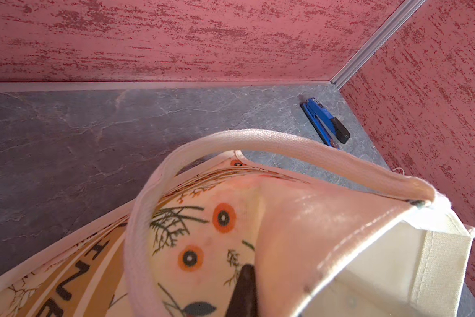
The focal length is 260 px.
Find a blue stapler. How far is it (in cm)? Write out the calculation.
Location: (324, 121)
Edges: (306, 101), (341, 143)
Apparent size = √((341 - 306)² + (143 - 101)²) = 55 px
Actual size ≈ 14.0 cm
Distance = focal length · actual size / apparent size = 260 · 14.0 / 55 = 66.2 cm
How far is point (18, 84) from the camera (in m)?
0.376
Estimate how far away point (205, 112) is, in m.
0.531
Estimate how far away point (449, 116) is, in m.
0.715
